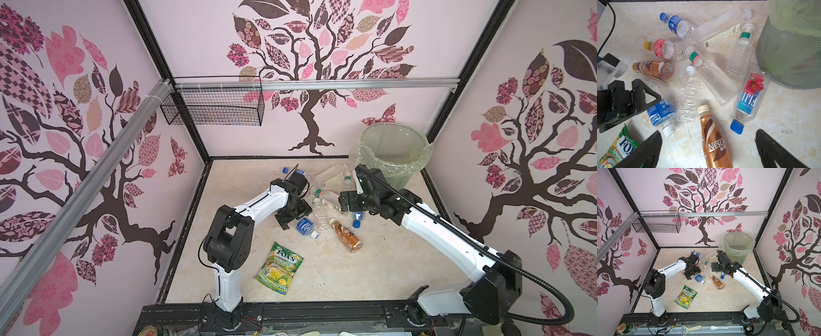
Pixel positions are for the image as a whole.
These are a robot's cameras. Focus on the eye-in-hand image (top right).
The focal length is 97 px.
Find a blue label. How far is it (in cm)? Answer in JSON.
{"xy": [660, 112], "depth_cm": 26.0}
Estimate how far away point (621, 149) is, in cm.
28.5
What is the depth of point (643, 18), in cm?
44.3
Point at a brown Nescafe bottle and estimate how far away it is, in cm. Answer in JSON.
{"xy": [714, 144], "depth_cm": 22.5}
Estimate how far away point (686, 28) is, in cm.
32.6
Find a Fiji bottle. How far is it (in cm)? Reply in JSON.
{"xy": [749, 94], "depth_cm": 24.0}
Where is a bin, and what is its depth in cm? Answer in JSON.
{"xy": [798, 57], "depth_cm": 17.0}
